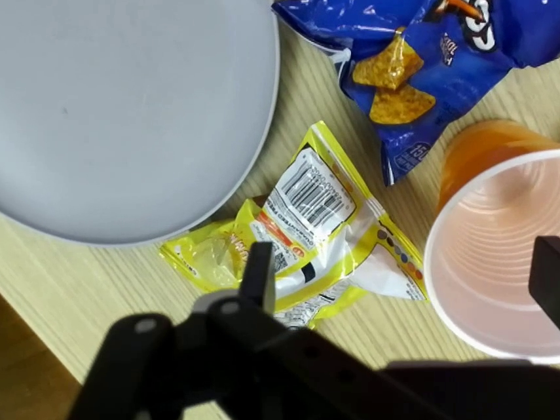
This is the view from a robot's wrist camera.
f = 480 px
nearest pick (point <243, 116>, point <390, 18>) ... point <390, 18>
distance between point <243, 116> and the plate near <86, 105> ... 10 centimetres
the plate near <86, 105> depth ... 32 centimetres
camera range to point <557, 377> ... 9 centimetres
further back: point <516, 76> or point <519, 45> ... point <516, 76>
lens-to-point <152, 63> distance ... 30 centimetres
